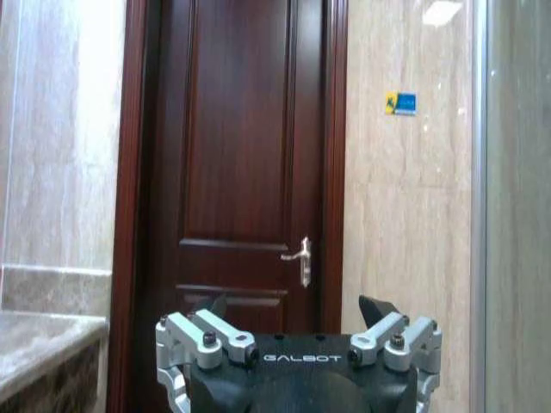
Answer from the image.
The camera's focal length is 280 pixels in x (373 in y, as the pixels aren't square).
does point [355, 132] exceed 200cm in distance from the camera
No
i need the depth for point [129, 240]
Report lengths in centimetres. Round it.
Point [129, 240] sits about 94cm away.
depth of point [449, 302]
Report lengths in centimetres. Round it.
That's 101cm.
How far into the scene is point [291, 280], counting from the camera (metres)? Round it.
About 1.08m.
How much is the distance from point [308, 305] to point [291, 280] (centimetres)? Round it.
I get 10cm.
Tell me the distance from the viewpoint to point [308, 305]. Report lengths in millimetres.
The depth is 1071mm.
